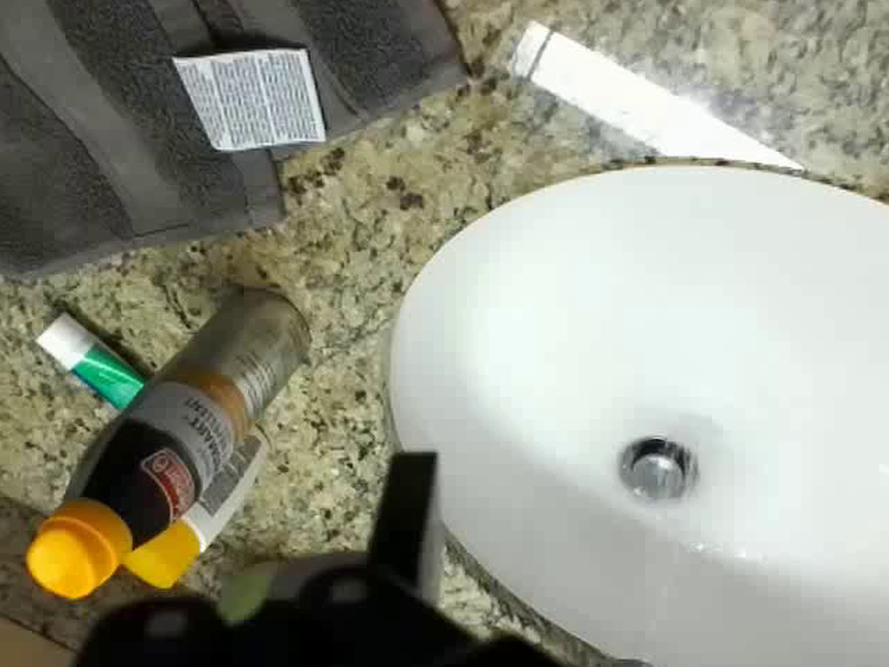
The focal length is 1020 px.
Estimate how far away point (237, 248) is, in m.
0.543
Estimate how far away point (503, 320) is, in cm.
56.8
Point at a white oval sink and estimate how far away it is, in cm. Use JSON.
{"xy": [828, 323], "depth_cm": 50.4}
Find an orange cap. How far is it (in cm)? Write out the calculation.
Pixel: (75, 552)
Endpoints: (47, 588), (109, 507)
Apparent size = √((109 − 47)² + (588 − 507)²) = 102 px
Physical size ≈ 3.9 cm
Depth = focal length × physical size ÷ apparent size = 1020 × 3.9 ÷ 102 = 39.0 cm
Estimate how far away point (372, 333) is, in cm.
55.4
